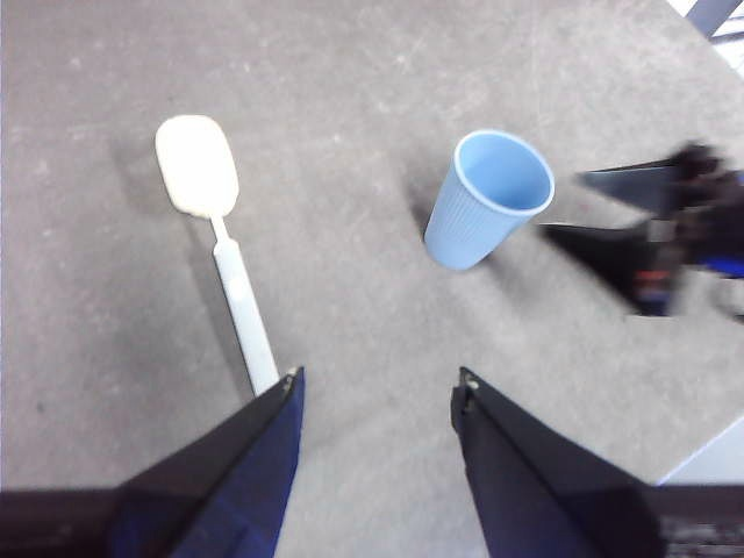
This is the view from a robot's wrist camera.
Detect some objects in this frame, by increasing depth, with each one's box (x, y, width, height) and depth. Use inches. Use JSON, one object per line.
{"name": "white spatula", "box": [156, 115, 123, 280], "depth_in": 16.3}
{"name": "light blue cup", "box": [424, 130, 131, 140], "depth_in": 17.8}

